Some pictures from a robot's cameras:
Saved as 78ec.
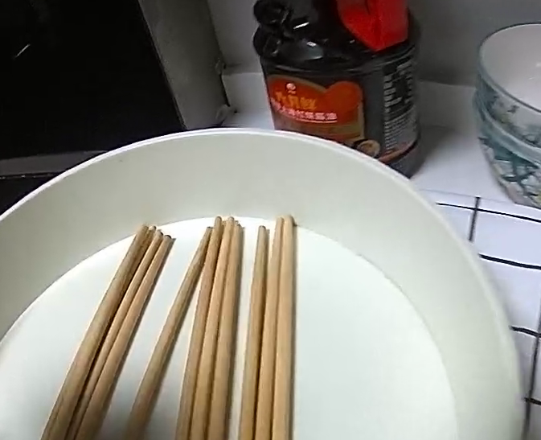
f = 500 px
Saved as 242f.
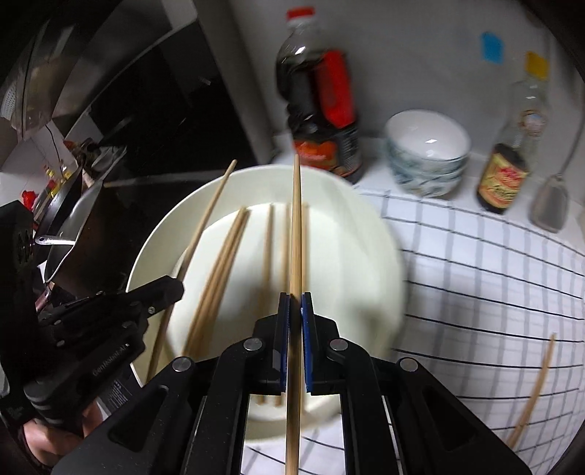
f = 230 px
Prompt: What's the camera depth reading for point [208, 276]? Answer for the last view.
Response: 26.5 cm

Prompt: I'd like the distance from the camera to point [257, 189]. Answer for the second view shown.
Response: 28.3 cm

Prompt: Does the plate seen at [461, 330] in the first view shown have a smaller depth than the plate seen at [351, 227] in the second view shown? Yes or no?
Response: yes

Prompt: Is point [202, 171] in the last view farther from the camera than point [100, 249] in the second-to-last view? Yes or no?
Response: yes

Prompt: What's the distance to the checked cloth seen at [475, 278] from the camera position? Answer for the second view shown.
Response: 20.8 cm

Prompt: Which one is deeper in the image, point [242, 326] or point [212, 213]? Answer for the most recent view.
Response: point [212, 213]

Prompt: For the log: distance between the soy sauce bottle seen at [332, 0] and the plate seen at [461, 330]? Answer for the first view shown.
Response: 18.6 cm

